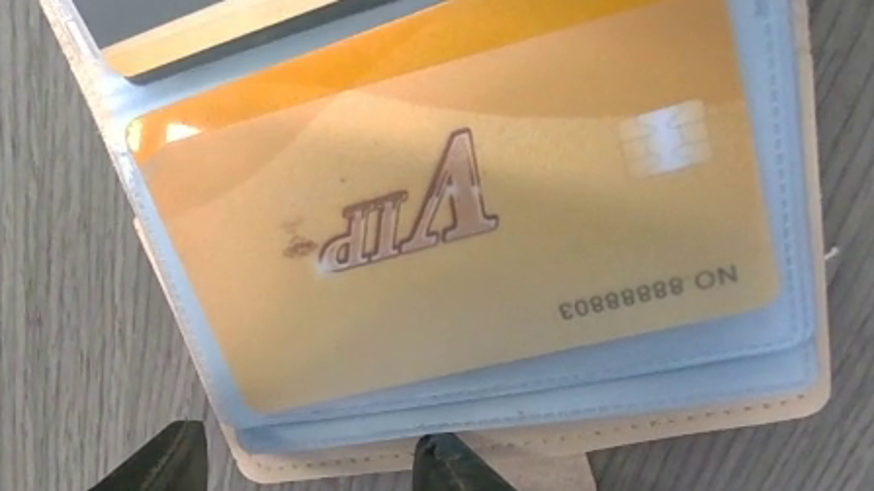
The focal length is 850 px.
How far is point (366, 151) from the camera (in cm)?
12.1
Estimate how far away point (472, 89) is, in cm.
11.3
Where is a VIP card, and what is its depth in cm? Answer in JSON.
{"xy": [460, 196], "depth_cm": 12.0}
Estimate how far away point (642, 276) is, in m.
0.12
